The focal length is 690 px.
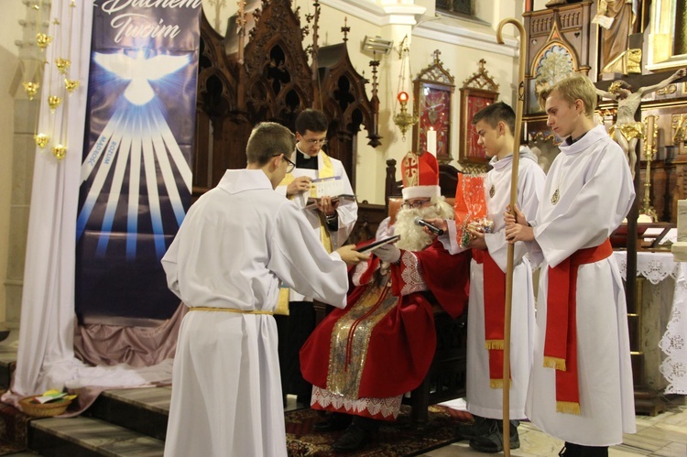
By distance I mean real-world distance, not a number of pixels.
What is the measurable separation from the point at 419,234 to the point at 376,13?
614 centimetres

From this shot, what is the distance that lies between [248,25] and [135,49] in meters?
1.78

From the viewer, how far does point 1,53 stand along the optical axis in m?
6.00

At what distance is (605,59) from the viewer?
9.91 m

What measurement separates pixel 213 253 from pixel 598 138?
181 cm

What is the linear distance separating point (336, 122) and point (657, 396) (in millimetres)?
4538

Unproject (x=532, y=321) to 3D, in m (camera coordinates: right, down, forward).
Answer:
(1.11, 0.55, 4.08)

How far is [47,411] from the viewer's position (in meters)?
4.55

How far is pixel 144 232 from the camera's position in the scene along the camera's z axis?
17.3ft

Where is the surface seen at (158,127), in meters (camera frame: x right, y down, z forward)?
(-1.42, -0.77, 5.32)

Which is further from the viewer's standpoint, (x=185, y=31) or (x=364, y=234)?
(x=364, y=234)

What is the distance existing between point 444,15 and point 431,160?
7546 millimetres

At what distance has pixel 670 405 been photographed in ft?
17.8

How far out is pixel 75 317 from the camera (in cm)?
518

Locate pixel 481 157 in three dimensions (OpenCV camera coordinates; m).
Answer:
(2.20, -1.12, 11.08)

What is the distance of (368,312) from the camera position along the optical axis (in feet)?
13.7

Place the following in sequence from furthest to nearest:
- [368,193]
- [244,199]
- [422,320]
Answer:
[368,193] > [422,320] > [244,199]

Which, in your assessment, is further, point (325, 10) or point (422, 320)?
point (325, 10)

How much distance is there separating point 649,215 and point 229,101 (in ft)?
15.0

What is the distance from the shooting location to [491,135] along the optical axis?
402cm

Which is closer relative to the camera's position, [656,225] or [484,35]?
[656,225]

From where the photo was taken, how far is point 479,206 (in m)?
3.98

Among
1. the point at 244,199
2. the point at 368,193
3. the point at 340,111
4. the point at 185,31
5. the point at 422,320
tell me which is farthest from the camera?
the point at 368,193
